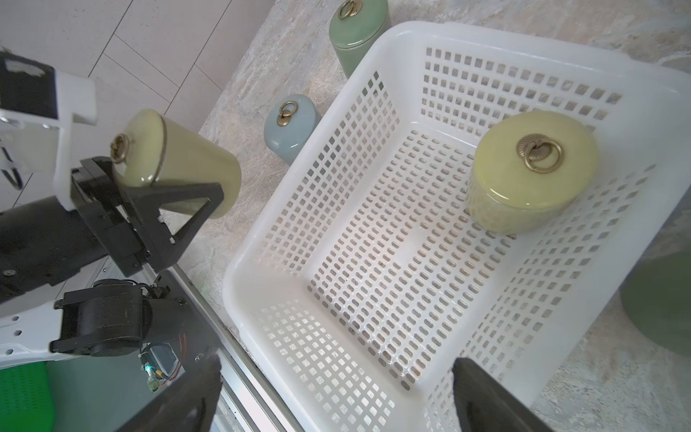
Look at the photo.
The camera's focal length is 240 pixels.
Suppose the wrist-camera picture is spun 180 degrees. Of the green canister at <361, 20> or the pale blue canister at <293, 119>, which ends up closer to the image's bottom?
The green canister
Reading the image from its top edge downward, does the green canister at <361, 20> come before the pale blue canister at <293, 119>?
Yes
